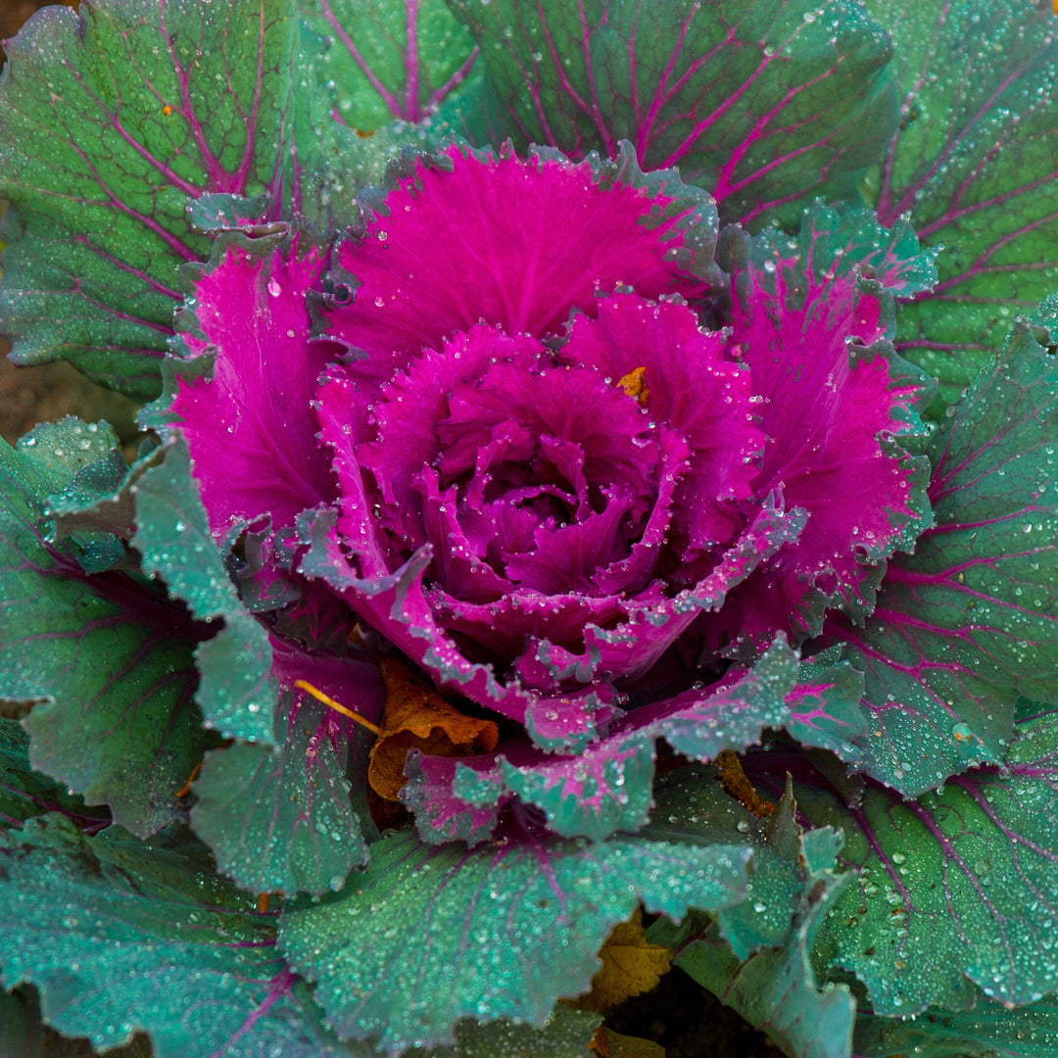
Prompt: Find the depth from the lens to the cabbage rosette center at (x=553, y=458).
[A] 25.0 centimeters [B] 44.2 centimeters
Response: [B] 44.2 centimeters

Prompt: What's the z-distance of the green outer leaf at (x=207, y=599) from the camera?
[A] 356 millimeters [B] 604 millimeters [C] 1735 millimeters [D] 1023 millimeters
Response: [A] 356 millimeters

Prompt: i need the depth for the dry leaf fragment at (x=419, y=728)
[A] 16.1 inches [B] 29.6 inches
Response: [A] 16.1 inches

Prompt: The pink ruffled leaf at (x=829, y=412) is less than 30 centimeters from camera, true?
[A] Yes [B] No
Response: [B] No

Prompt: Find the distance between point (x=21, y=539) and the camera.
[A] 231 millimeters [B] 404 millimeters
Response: [B] 404 millimeters

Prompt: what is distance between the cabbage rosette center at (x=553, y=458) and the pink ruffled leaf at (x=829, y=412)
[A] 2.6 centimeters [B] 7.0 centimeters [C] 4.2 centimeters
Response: [B] 7.0 centimeters

